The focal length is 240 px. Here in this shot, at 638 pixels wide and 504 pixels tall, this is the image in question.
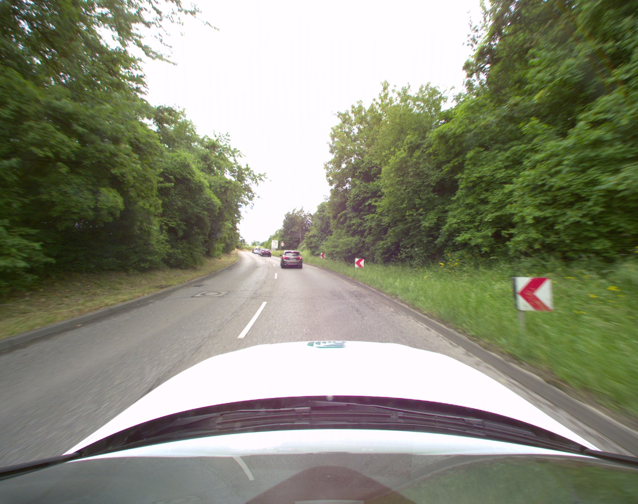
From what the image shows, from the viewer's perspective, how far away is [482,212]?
751cm

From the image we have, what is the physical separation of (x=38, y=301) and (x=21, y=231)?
179 cm

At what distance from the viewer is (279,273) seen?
629 inches

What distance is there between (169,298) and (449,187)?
1171 centimetres

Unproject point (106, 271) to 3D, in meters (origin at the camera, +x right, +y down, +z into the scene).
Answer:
(-8.30, 0.79, 9.14)

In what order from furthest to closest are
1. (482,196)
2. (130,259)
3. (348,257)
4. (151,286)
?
(348,257) > (130,259) > (151,286) > (482,196)

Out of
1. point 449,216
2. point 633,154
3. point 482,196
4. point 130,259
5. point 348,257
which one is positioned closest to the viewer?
point 633,154

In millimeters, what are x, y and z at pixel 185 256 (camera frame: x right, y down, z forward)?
(-8194, 363, 14212)

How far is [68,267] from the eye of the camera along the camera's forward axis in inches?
310

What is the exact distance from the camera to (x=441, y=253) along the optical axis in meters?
10.5

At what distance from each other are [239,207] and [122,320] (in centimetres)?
1726

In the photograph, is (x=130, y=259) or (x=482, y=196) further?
(x=130, y=259)

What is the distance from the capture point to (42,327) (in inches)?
176

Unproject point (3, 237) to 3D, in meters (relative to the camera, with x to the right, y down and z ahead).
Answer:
(-6.70, -0.28, 5.00)

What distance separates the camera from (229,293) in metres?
8.64

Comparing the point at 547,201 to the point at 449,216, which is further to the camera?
the point at 449,216

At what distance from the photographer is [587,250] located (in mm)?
5017

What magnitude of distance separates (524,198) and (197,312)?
863 cm

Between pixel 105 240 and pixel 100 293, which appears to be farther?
pixel 105 240

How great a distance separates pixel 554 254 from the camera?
5.66 meters

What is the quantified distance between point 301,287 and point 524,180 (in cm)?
776

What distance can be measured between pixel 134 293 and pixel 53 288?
1875 millimetres

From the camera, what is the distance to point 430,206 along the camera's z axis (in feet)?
34.5
